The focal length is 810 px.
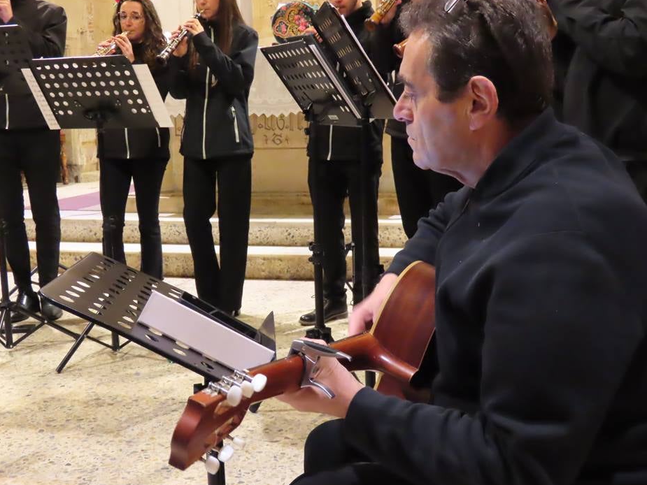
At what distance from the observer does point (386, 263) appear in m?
4.88

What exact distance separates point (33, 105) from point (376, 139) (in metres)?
1.70

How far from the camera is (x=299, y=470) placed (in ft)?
8.30

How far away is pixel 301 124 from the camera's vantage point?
5813 mm

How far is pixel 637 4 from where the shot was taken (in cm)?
238

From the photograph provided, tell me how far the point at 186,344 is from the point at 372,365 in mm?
344

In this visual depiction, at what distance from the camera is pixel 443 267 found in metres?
1.23

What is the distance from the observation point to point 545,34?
119 cm

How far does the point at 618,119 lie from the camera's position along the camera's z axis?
244 centimetres

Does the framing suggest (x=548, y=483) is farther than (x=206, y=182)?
No

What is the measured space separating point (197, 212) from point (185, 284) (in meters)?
1.09

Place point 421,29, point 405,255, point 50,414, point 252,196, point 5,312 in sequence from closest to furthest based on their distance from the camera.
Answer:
point 421,29 → point 405,255 → point 50,414 → point 5,312 → point 252,196

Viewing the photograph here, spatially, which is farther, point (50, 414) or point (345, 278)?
point (345, 278)

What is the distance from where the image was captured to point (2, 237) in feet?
12.5

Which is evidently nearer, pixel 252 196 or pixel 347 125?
pixel 347 125

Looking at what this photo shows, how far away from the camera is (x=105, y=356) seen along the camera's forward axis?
12.1ft

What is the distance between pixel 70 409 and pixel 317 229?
135 centimetres

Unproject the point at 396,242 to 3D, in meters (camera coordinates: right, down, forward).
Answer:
(0.48, 0.00, 5.26)

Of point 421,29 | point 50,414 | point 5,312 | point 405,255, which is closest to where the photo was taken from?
point 421,29

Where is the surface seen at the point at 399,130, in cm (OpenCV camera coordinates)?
(33, -49, 352)

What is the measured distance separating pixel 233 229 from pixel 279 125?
2004 mm

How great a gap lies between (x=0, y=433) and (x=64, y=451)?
0.33 m

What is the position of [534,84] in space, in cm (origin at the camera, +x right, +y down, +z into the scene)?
(31, -23, 117)
